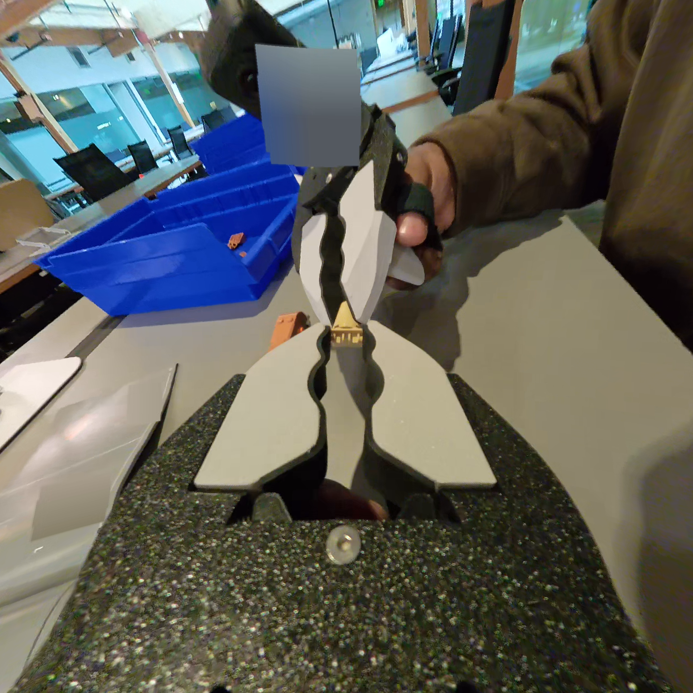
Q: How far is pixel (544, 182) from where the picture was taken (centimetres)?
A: Approximately 27.5 centimetres.
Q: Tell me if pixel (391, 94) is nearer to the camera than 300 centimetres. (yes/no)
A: Yes.
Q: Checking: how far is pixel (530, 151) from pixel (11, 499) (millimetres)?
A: Approximately 502 millimetres.
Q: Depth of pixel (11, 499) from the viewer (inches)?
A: Approximately 8.5 inches.
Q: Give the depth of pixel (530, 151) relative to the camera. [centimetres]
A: Approximately 25.5 centimetres.
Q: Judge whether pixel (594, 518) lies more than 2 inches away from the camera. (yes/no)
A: Yes.
